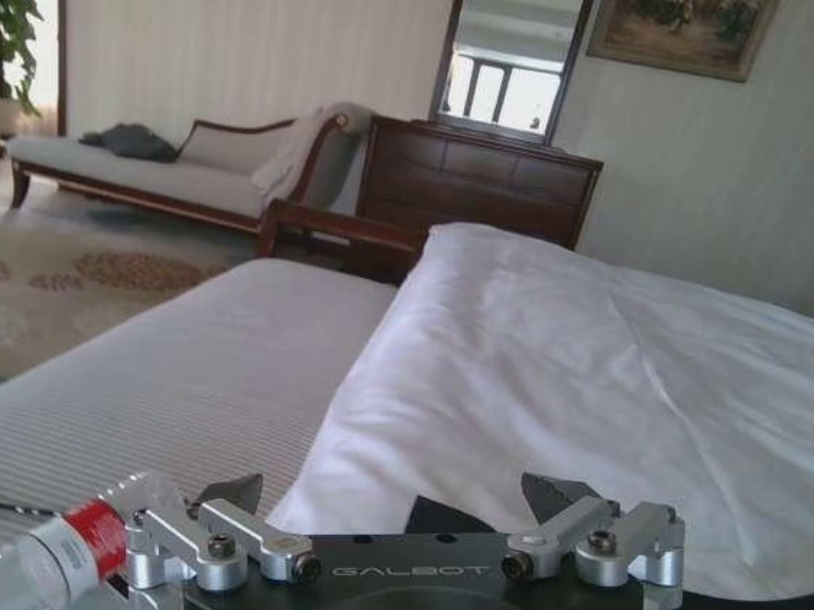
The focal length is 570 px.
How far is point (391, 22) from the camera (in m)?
3.084
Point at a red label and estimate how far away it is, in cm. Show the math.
Location: (97, 523)
Opposite edges: (84, 506), (119, 565)
Apparent size = √((119 - 84)² + (565 - 506)²) = 69 px
Physical size ≈ 5.4 cm
Depth = focal length · physical size / apparent size = 570 · 5.4 / 69 = 44.6 cm
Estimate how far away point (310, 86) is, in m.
3.272
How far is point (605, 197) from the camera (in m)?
3.153
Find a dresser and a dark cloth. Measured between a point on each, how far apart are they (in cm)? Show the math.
Dresser: at (433, 174), depth ≈ 286.4 cm
Dark cloth: at (133, 140), depth ≈ 309.8 cm
Difference across the image ≈ 162.3 cm
Depth difference = 309.8 - 286.4 = 23.4 cm
Total distance = √(difference across the image² + depth difference²) = √(162.3² + 23.4²) = 164.0 cm
